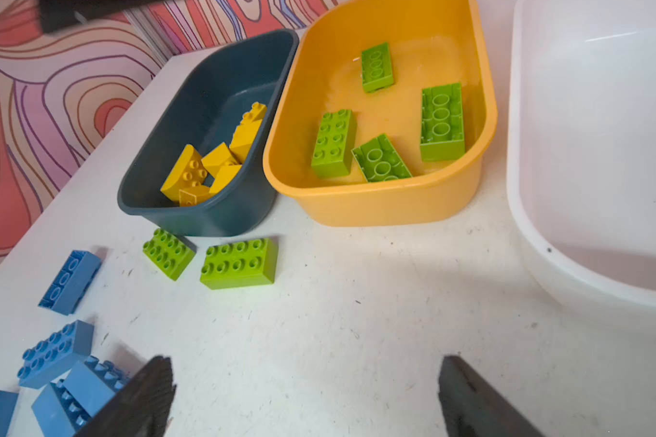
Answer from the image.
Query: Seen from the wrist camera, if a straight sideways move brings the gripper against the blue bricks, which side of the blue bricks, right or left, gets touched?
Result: right
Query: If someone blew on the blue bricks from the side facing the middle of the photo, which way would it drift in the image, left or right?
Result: left
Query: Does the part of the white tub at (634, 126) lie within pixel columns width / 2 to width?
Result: yes
